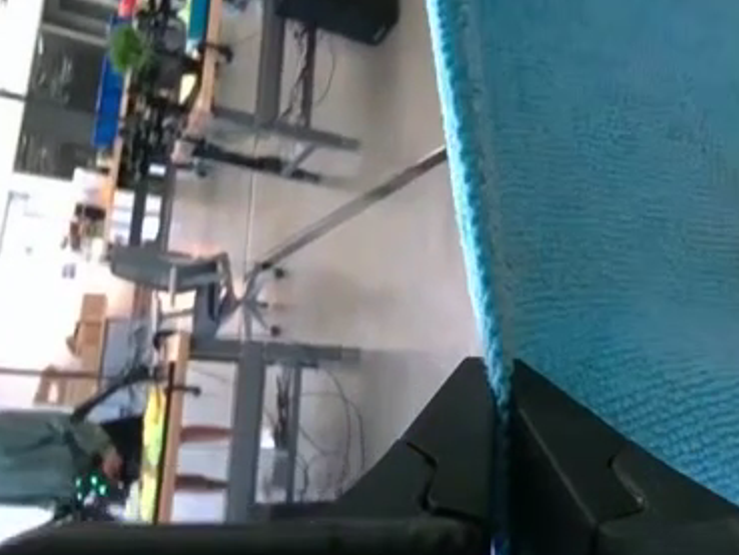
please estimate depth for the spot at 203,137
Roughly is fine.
Along the camera's viewing axis, the spot at 203,137 is 358 cm out.
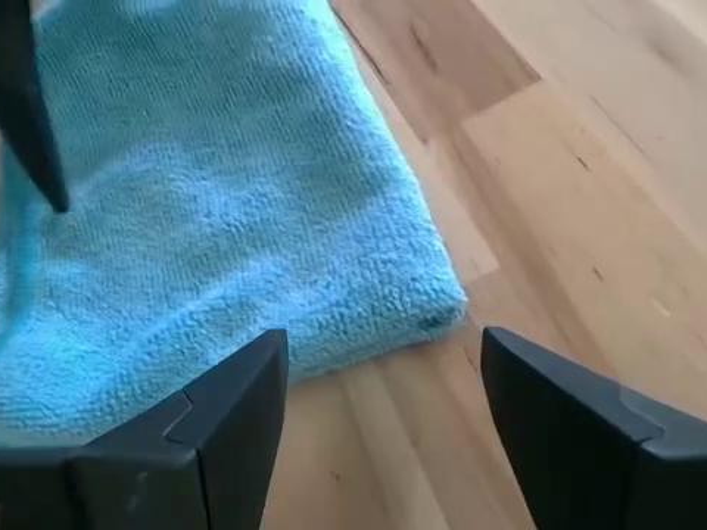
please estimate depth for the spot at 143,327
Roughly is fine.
Along the camera's viewing axis, the spot at 143,327 is 14 cm out.
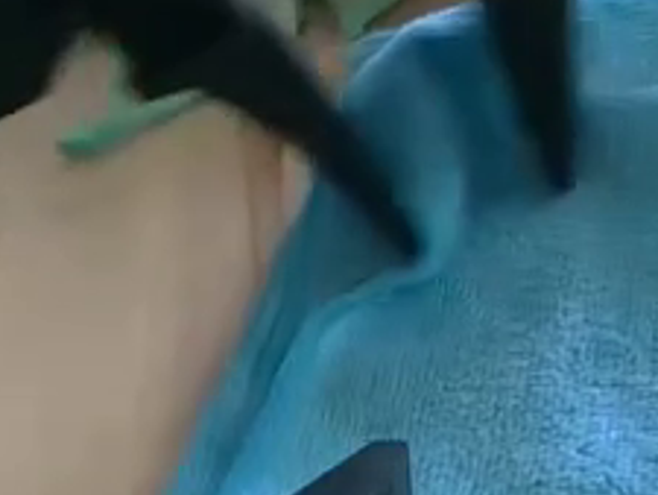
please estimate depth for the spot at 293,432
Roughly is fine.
Along the camera's viewing axis, the spot at 293,432 is 21 cm out.
